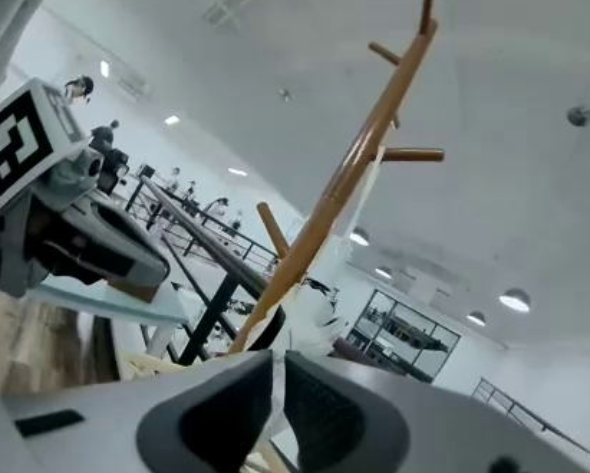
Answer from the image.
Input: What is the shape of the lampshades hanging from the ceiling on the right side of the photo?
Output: The hanging lampshades are dome-shaped.
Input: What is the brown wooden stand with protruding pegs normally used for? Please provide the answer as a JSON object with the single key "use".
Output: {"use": "hanging coats, hats and other garments"}
Input: How much extra depth does the point at (375, 58) have over the rack at pixel (368, 143)?
Output: 1.87 m behind.
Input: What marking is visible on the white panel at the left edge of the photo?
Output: The panel bears a black square marker with a blocky white pattern inside it.
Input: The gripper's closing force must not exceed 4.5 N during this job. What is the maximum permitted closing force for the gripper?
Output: 4.5 N
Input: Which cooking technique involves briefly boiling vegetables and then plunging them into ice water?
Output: Blanching
